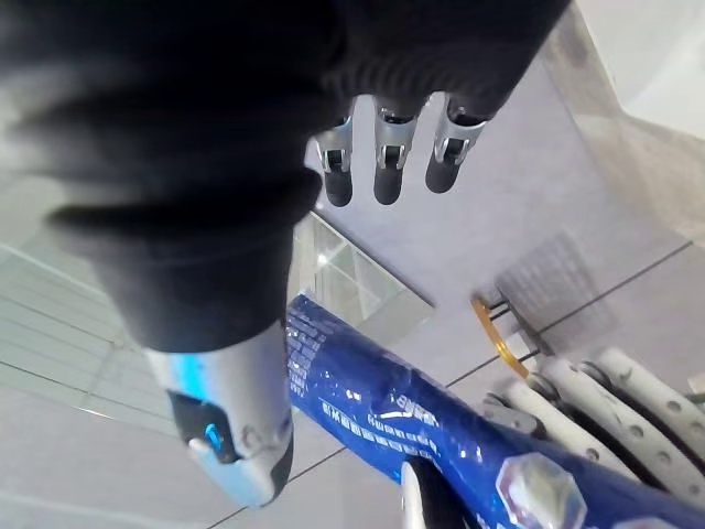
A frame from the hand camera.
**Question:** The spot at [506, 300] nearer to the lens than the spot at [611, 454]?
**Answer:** nope

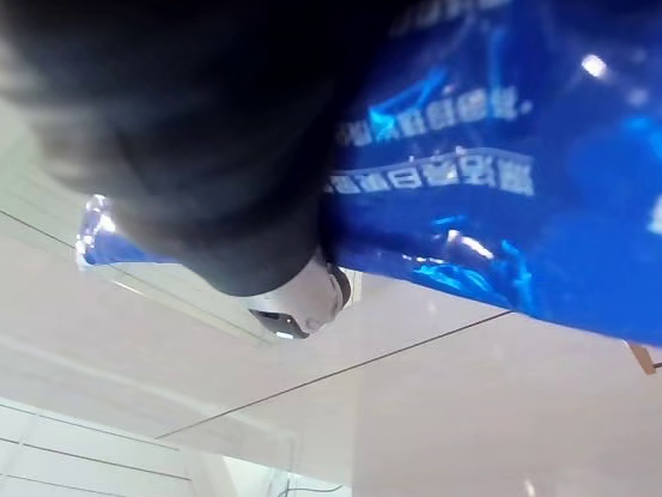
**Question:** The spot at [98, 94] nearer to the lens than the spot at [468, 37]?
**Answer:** yep

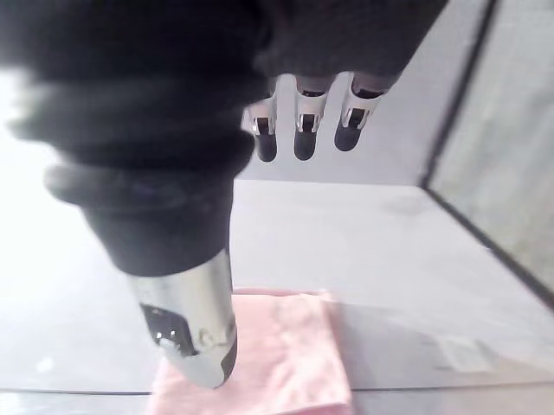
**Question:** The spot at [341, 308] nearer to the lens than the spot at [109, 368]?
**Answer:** nope

